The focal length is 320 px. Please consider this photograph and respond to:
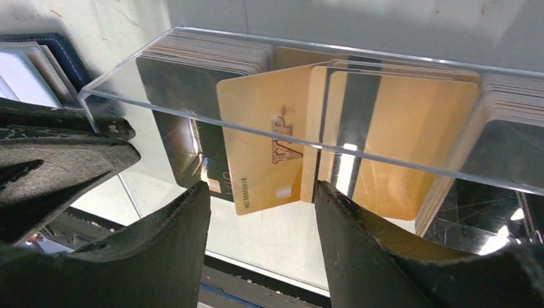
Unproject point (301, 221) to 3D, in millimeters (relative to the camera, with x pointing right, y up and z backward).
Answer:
(21, -49, -230)

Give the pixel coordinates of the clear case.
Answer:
(390, 68)

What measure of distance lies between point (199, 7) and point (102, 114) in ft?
0.21

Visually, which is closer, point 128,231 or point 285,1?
point 128,231

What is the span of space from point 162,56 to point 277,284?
25.8 cm

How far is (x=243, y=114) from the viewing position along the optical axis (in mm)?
110

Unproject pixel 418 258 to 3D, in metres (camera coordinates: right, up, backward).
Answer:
(0.028, -0.020, -0.062)

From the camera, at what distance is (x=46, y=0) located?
0.17 meters

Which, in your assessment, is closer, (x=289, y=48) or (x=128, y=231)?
(x=128, y=231)

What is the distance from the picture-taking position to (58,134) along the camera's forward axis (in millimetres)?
117

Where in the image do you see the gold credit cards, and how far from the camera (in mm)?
(256, 169), 153 mm

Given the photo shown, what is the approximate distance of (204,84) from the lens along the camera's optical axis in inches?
4.63

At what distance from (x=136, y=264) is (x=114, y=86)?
0.259 ft

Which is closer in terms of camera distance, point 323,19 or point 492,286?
point 492,286

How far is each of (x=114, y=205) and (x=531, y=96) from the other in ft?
1.12

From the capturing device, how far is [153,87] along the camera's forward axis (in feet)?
0.38

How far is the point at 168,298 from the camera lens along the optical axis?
0.263ft

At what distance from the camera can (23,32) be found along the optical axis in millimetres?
195

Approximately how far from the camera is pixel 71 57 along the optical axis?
0.615 feet
